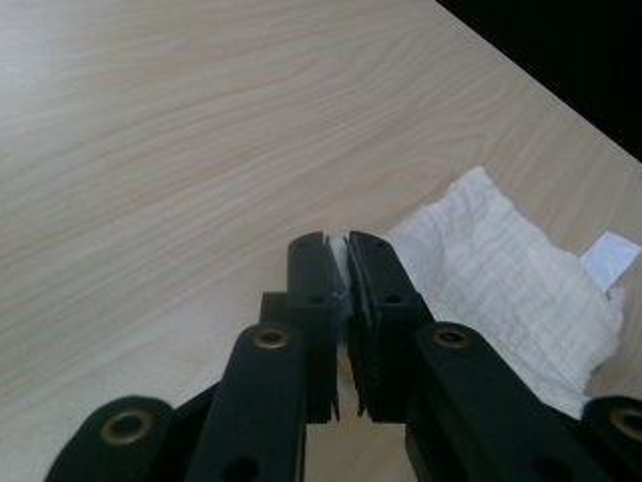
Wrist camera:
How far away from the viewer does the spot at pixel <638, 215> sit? Its depth is about 16.5 inches.
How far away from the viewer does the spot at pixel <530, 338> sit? Its depth is about 10.4 inches.
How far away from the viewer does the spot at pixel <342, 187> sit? Its depth is about 11.1 inches.
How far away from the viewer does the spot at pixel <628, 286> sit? Its depth is about 13.7 inches.
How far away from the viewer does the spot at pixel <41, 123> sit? Its depth is about 8.7 inches.
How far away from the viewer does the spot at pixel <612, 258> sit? Its depth is about 14.2 inches.
